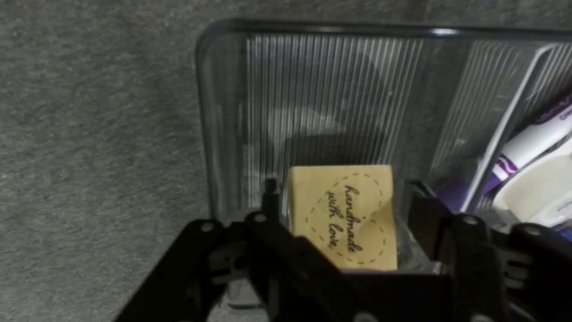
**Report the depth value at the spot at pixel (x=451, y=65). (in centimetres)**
Looks like 16.0 cm.

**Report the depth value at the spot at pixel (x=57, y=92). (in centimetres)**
Looks like 14.5 cm.

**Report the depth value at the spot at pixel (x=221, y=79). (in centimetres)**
Looks like 15.0 cm.

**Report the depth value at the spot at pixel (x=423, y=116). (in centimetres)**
Looks like 17.4 cm.

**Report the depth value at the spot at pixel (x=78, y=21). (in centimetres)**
Looks like 13.1 cm.

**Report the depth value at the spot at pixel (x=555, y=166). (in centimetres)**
Looks like 18.7 cm.

